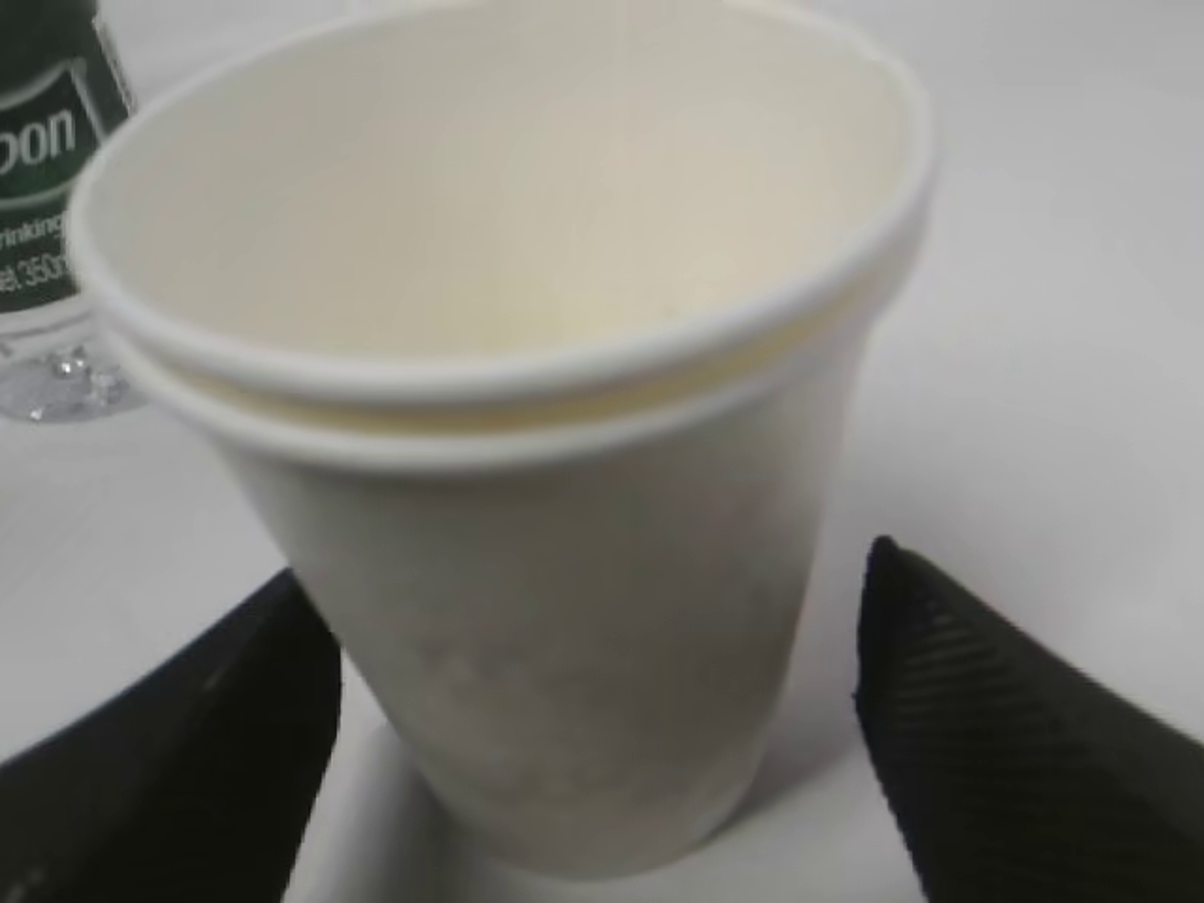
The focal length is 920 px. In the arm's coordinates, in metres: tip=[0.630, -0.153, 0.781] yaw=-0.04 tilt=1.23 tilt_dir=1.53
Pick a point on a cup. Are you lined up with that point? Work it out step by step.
Cup: pixel (512, 286)
Spot straight below the gripper: (598, 711)
Gap right in the image ≈ -0.010 m
Gap up in the image ≈ 0.036 m
Image right, in the arm's axes = (cos(yaw), sin(yaw)) = (cos(-0.04), sin(-0.04)) = (0.999, -0.040)
Image up, in the arm's axes = (-sin(yaw), cos(yaw)) = (0.040, 0.999)
Move = gap right · image right + gap up · image up = -0.010 · (0.999, -0.040) + 0.036 · (0.040, 0.999) = (-0.009, 0.036) m
New position = tip + move = (0.630, -0.153) + (-0.009, 0.036) = (0.621, -0.117) m
Length of the move = √((-0.009)² + 0.036²) = 0.037 m
Lined up (within 0.02 m)? 0.037 ≥ 0.02, so no
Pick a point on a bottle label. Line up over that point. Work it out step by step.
Bottle label: pixel (51, 126)
Spot straight below the gripper: (598, 711)
Gap right in the image ≈ -0.083 m
Gap up in the image ≈ 0.068 m
Image right, in the arm's axes = (cos(yaw), sin(yaw)) = (cos(-0.04), sin(-0.04)) = (0.999, -0.040)
Image up, in the arm's axes = (-sin(yaw), cos(yaw)) = (0.040, 0.999)
Move = gap right · image right + gap up · image up = -0.083 · (0.999, -0.040) + 0.068 · (0.040, 0.999) = (-0.080, 0.071) m
New position = tip + move = (0.630, -0.153) + (-0.080, 0.071) = (0.550, -0.082) m
Length of the move = √((-0.080)² + 0.071²) = 0.107 m
Already lined up (within 0.02 m)? 0.107 ≥ 0.02, so no
